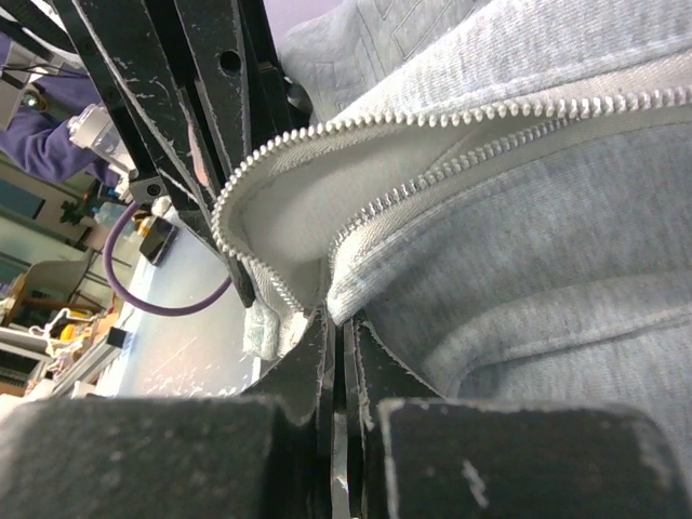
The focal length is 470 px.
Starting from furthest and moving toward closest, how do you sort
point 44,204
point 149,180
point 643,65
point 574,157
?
point 44,204 → point 149,180 → point 574,157 → point 643,65

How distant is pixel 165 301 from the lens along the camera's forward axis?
2.074 ft

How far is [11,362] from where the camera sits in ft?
11.065

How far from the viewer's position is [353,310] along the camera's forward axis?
0.134m

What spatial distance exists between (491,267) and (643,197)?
4.7cm

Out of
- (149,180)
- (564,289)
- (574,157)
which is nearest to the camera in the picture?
(574,157)

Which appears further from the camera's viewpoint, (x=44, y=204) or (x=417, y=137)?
(x=44, y=204)

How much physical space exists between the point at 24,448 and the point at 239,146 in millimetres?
139

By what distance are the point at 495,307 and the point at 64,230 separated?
19.300 ft

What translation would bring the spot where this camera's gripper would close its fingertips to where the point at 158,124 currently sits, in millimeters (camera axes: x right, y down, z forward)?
(-63, -63, 9)

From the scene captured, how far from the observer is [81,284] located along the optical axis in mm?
4633

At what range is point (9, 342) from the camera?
3221 mm

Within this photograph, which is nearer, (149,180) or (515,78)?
(515,78)

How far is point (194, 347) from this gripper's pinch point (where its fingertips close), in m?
0.380

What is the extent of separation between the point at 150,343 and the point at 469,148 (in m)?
0.571

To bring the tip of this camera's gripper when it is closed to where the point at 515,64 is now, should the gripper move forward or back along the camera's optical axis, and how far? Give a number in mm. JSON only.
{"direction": "back", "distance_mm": 34}

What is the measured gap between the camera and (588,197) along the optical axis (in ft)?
0.440

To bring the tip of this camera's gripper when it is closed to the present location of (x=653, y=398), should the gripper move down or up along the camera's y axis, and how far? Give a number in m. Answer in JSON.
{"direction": "down", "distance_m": 0.023}

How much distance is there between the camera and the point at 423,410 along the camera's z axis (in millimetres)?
34

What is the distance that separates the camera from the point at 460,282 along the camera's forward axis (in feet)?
0.489

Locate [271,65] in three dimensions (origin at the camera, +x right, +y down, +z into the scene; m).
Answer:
(-0.031, -0.082, 0.197)

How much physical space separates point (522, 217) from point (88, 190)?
6200 mm

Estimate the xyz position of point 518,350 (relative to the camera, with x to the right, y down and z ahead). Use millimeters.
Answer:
(56, 30, 152)

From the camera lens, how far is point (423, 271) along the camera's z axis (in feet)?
0.476

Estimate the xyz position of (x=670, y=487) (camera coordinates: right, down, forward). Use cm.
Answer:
(2.2, 1.5, 3.1)

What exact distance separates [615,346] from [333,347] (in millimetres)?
94

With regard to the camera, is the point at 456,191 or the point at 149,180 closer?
the point at 456,191
